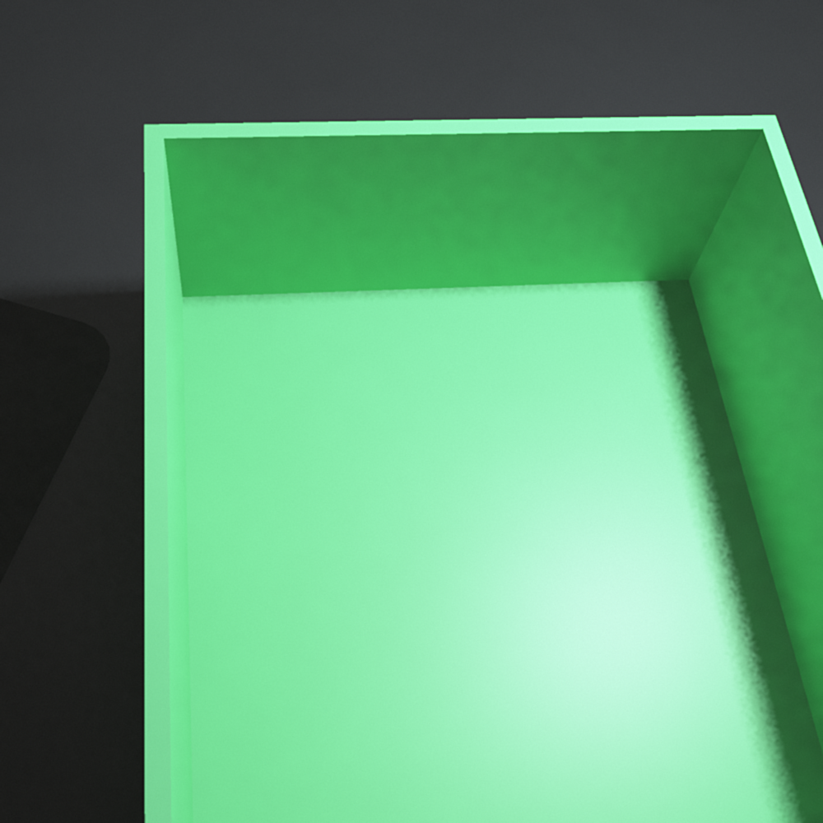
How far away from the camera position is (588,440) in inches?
17.16

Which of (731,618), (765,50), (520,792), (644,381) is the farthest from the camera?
(765,50)

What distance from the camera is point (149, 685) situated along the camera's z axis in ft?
0.946

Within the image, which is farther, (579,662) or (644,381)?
(644,381)

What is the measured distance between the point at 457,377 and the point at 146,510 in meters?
0.163

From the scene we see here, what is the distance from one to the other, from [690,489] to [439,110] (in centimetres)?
20.2

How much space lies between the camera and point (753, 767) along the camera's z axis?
38.0 centimetres

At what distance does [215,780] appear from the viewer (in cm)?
36.2

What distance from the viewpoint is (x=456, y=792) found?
367 mm

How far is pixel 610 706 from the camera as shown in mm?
386

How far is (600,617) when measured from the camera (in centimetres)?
40.1

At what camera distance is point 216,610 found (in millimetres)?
389

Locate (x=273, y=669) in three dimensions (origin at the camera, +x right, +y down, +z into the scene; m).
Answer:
(-0.044, 0.083, 0.381)

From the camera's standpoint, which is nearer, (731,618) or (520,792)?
(520,792)

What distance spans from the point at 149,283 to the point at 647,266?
0.684ft

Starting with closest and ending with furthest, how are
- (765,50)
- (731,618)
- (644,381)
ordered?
(731,618)
(644,381)
(765,50)

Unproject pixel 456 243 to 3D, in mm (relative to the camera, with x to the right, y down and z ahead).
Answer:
(17, -63, 441)

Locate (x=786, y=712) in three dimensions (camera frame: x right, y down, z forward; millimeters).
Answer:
(123, 99, 390)

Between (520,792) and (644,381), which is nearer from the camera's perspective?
(520,792)

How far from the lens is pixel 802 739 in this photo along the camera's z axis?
386 mm

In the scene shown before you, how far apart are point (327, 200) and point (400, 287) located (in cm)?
6.1

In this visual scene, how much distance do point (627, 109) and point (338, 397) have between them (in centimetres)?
20.1

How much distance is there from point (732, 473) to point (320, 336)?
0.527ft
